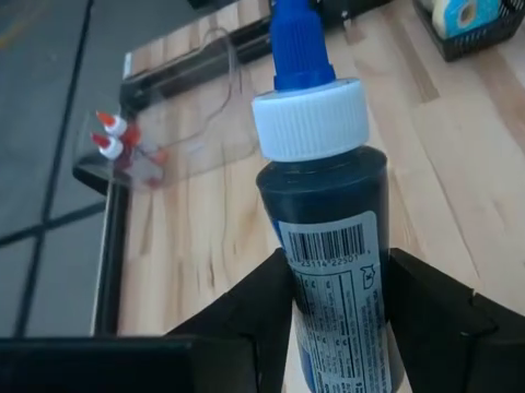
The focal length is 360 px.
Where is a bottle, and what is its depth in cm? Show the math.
Location: (323, 179)
Edge pixels: (263, 201), (387, 191)
Apparent size = √((387 - 263)² + (201 - 191)²) = 124 px
Physical size ≈ 3.0 cm
Depth = focal length × physical size / apparent size = 360 × 3.0 / 124 = 8.7 cm
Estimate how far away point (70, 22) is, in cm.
313.2
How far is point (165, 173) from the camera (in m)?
0.531
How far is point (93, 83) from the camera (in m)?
2.518
